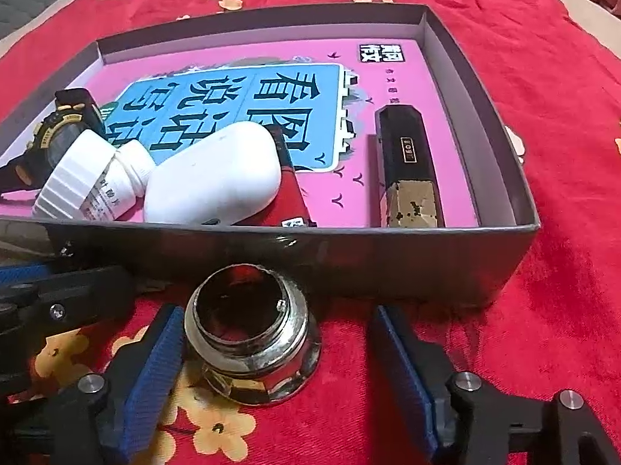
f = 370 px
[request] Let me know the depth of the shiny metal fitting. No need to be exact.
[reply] around 10 cm
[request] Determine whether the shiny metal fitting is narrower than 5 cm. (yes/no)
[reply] yes
